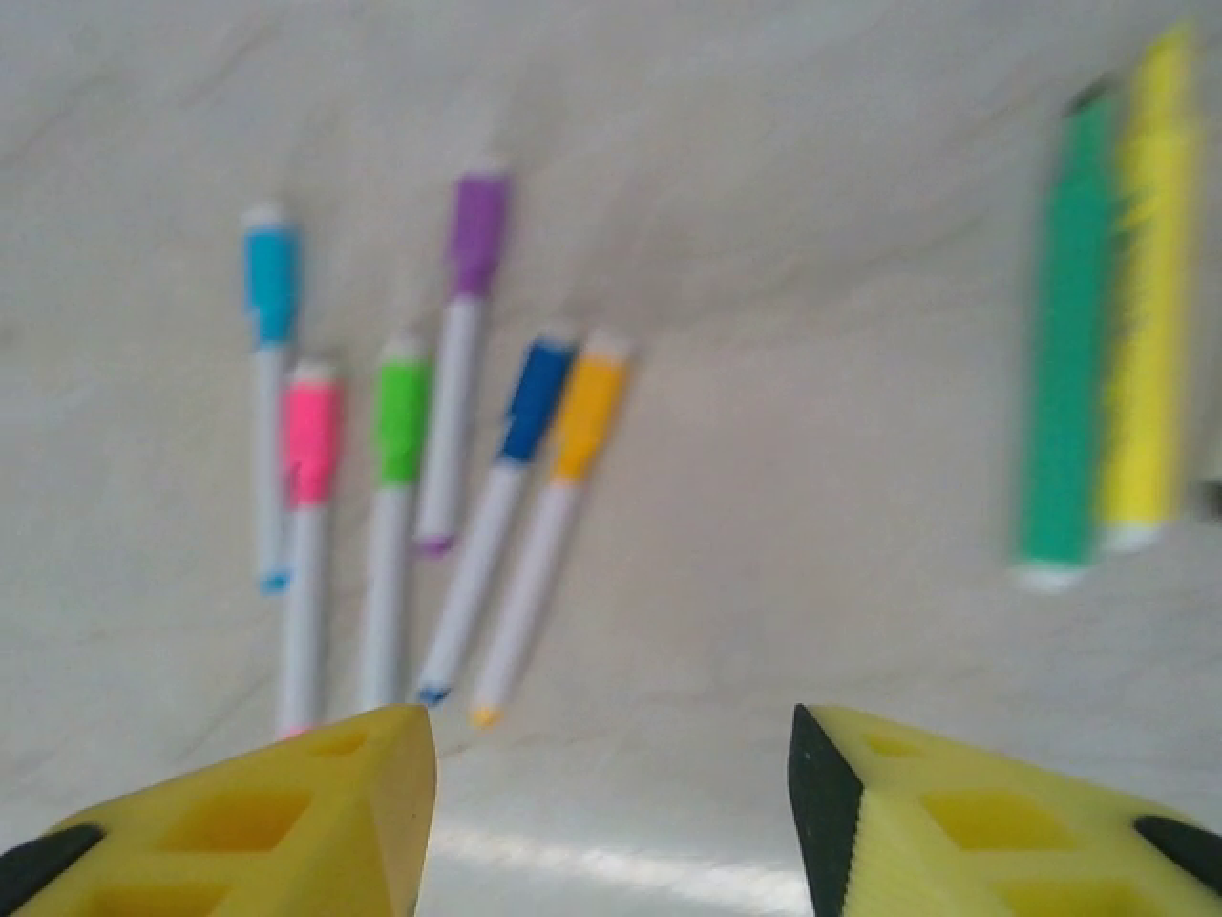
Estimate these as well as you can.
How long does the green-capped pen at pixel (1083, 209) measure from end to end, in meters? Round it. I make the green-capped pen at pixel (1083, 209) about 0.13 meters.
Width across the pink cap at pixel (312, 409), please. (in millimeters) It's about 14 millimeters across.
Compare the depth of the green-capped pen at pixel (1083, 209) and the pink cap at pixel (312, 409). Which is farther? The pink cap is farther.
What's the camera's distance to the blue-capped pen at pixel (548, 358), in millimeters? It's roughly 201 millimeters from the lens.
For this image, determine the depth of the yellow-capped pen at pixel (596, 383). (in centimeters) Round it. About 20 centimeters from the camera.
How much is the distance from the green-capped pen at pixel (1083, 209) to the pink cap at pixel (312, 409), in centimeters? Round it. Close to 21 centimeters.
